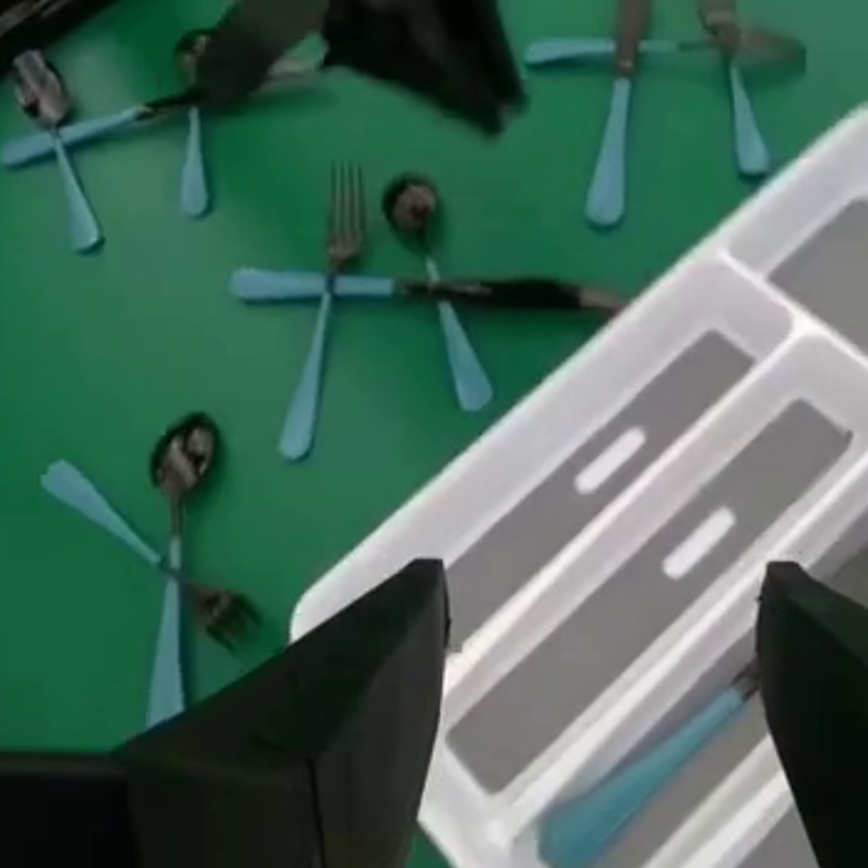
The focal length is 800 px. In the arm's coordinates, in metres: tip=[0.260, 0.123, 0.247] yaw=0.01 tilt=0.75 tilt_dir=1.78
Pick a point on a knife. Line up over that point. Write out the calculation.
Knife: at (659, 753)
Going straight down, the gripper lands at: (652, 704)
Error right in the image ≈ 0.002 m
Error up in the image ≈ -0.019 m
Image right, in the arm's axes = (cos(yaw), sin(yaw)) = (cos(0.01), sin(0.01)) = (1.000, 0.010)
Image up, in the arm's axes = (-sin(yaw), cos(yaw)) = (-0.010, 1.000)
Move = error right × image right + error up × image up = 0.002 × (1.000, 0.010) + (-0.019) × (-0.010, 1.000) = (0.002, -0.019) m
New position = tip + move = (0.260, 0.123) + (0.002, -0.019) = (0.262, 0.104) m
Distance to move = √(0.002² + (-0.019)²) = 0.019 m
Lined up before the move (within 0.02 m)? 0.019 < 0.02, so yes
